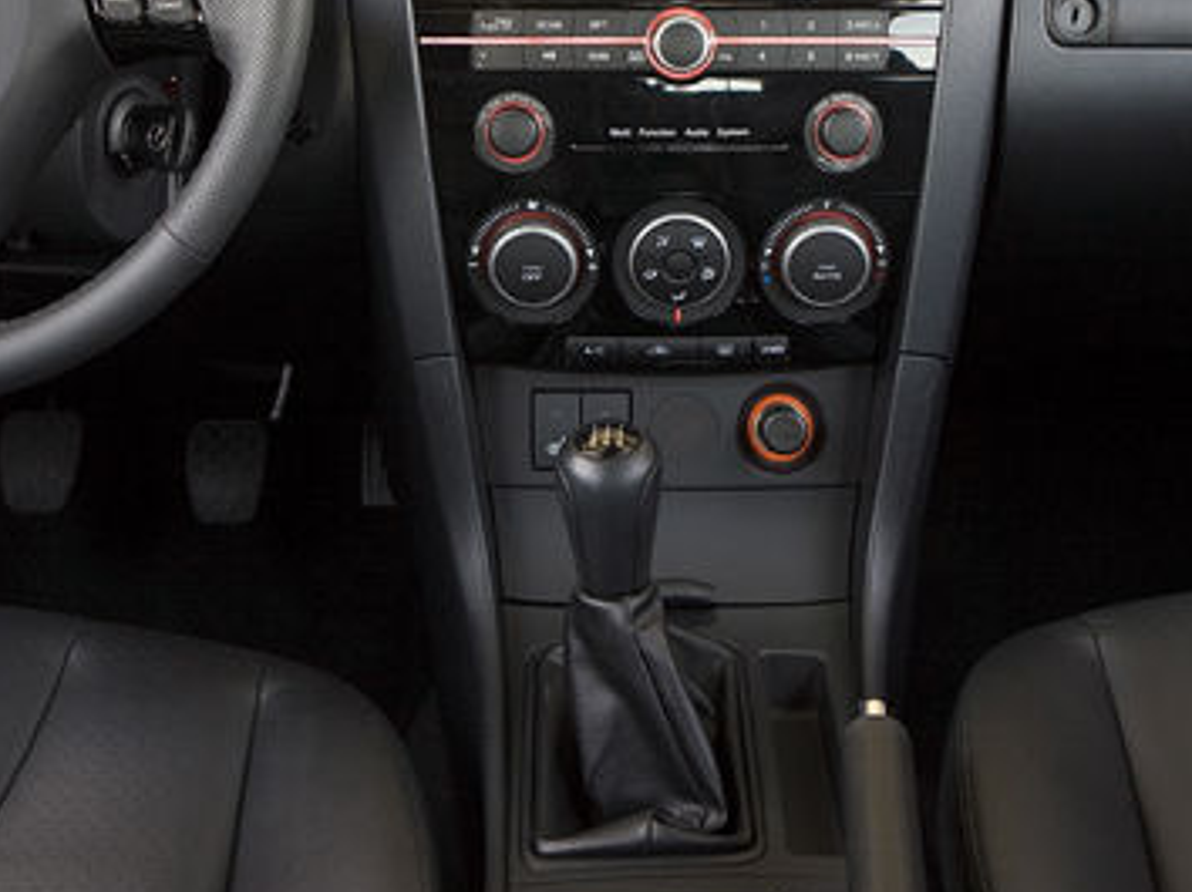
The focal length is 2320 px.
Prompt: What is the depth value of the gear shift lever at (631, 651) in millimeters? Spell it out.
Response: one thousand one hundred fifty-nine millimetres

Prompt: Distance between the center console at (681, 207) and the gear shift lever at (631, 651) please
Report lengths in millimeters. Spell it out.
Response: two hundred thirty-seven millimetres

